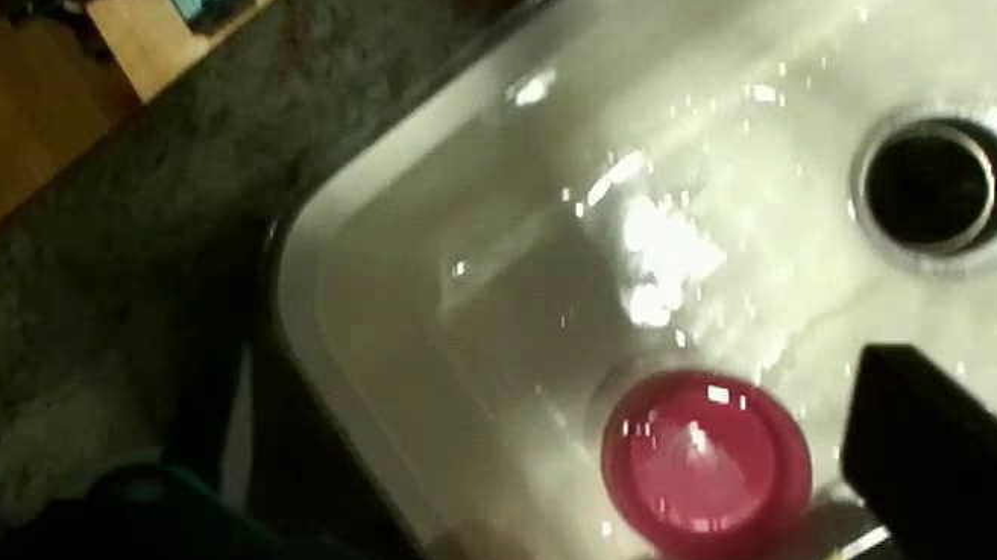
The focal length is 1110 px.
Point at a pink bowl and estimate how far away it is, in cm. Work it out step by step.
Position in the image: (707, 468)
Edge pixels: (642, 537), (770, 395)
Span in pixels = √((770 − 642)² + (537 − 395)²) = 191 px
Physical span ≈ 12.2 cm
Depth = focal length × physical span ÷ span in pixels = 1110 × 12.2 ÷ 191 = 70.9 cm
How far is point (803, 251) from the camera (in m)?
0.730
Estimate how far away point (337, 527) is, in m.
0.572
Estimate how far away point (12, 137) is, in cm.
158.1
